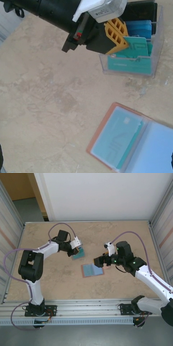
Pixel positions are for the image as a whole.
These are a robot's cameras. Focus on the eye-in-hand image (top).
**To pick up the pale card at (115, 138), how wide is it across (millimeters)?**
57

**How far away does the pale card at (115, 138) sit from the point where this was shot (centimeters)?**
29.7

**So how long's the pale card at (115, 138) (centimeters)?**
9.5

